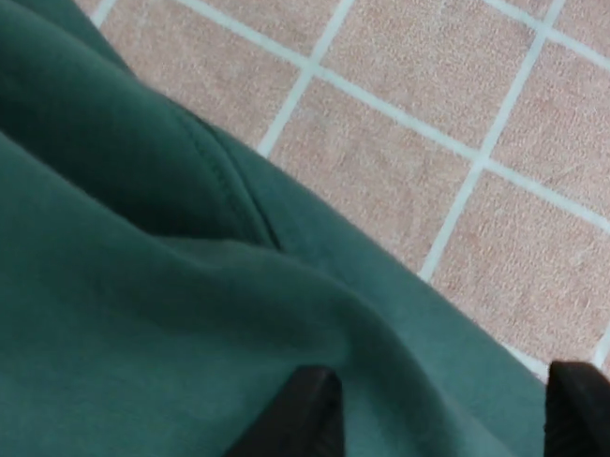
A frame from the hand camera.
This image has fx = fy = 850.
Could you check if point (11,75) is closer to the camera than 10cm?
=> No
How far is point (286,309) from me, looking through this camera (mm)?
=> 170
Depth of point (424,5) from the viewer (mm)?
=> 209
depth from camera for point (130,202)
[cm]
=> 18.8
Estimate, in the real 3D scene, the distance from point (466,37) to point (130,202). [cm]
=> 9.0
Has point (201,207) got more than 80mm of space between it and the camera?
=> Yes
